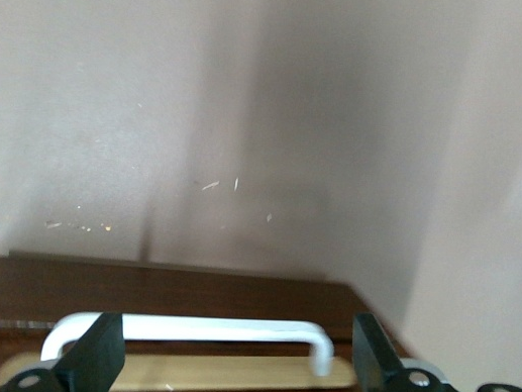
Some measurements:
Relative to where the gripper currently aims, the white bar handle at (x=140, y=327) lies 57 mm left and 25 mm down.
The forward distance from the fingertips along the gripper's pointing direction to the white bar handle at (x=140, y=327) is 46 mm.
